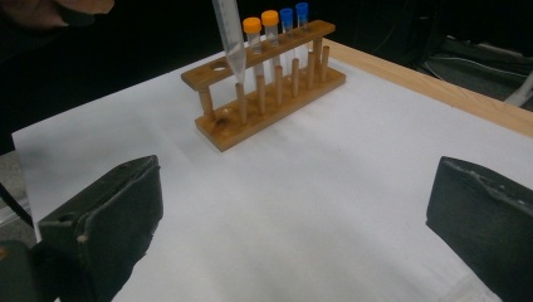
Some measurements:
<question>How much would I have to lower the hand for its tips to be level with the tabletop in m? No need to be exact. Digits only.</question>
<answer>0.16</answer>
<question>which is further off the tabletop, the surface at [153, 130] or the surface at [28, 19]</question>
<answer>surface at [28, 19]</answer>
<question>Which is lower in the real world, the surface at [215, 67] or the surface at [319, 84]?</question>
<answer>surface at [319, 84]</answer>
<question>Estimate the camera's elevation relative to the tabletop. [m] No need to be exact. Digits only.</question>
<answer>0.24</answer>
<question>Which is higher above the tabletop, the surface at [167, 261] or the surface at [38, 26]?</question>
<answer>surface at [38, 26]</answer>
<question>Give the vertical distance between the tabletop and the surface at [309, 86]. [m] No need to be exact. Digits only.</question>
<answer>0.02</answer>
